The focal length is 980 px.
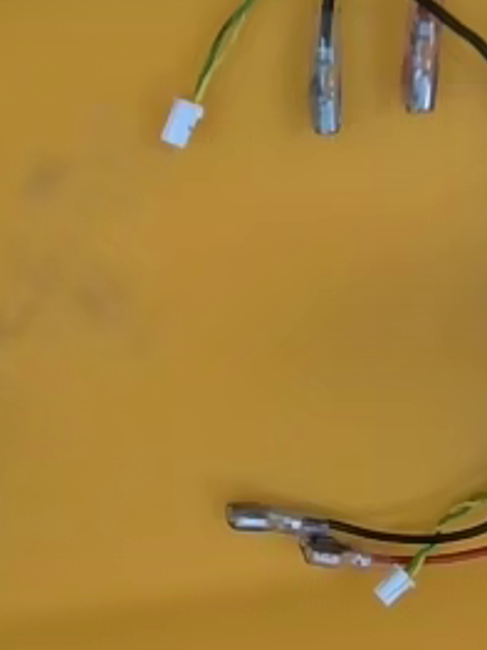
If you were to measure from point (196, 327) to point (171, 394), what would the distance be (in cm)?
1.8

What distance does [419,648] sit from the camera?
260 mm

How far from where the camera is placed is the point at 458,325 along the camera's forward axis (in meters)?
0.208

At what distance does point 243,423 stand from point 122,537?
4.2 cm

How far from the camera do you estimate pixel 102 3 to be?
0.161 meters

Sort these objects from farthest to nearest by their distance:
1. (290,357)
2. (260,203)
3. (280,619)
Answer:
(280,619) → (290,357) → (260,203)

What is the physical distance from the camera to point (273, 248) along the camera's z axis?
192 mm

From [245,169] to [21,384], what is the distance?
66 mm

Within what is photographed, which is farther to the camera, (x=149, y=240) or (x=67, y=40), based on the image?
(x=149, y=240)

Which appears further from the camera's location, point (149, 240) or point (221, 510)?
point (221, 510)

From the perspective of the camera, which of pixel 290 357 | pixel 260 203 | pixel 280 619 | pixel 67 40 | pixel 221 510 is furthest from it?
pixel 280 619

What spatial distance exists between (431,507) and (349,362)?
0.047 metres

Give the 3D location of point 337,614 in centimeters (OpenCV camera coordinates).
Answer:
(2.2, 7.0, 25.0)

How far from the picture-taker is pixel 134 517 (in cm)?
22.7

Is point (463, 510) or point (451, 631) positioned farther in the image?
point (451, 631)

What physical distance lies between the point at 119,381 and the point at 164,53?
0.071 metres

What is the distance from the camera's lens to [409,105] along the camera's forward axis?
0.583 ft

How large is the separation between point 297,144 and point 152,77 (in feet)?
0.099

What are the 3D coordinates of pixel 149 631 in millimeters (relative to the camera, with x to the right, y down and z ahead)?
(-24, 75, 248)

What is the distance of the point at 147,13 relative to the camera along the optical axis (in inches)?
6.44

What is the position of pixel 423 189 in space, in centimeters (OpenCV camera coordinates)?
(3.4, -2.6, 18.9)

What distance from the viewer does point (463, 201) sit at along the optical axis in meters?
0.192

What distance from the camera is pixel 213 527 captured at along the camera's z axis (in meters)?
0.231
